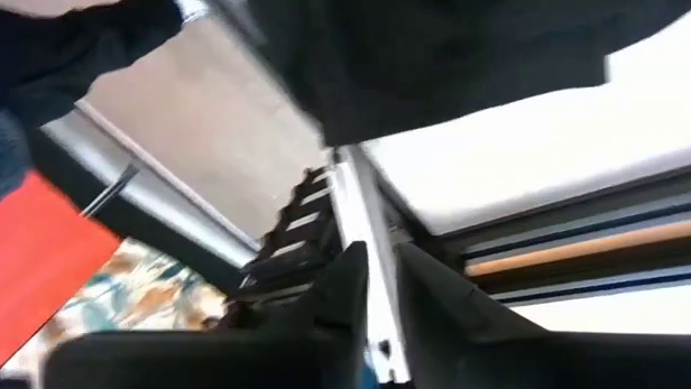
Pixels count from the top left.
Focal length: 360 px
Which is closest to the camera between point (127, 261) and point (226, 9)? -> point (226, 9)
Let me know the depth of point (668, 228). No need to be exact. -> 220 mm
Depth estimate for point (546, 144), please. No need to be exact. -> 212 mm
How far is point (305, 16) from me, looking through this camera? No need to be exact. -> 193 mm
